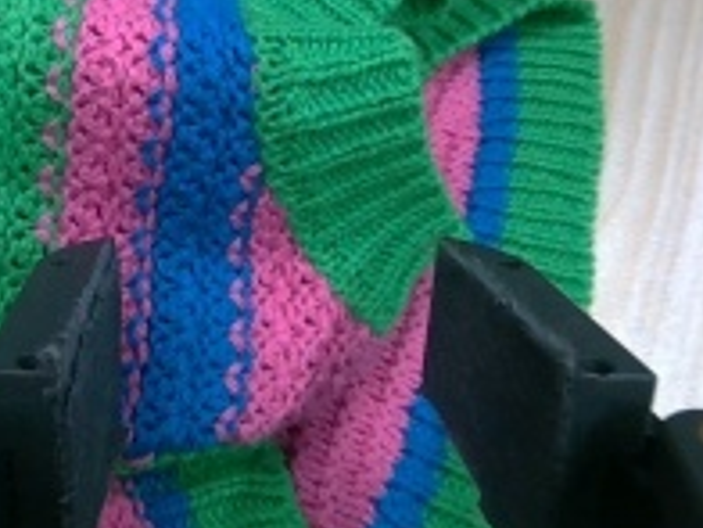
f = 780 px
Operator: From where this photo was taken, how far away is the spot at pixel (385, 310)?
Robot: Around 0.108 metres
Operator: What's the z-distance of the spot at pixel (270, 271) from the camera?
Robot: Around 0.099 metres
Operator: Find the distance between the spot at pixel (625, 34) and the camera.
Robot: Around 0.189 metres
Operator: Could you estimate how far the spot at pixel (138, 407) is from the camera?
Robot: Around 0.089 metres
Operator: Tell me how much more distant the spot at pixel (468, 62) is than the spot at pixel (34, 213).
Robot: Around 0.073 metres
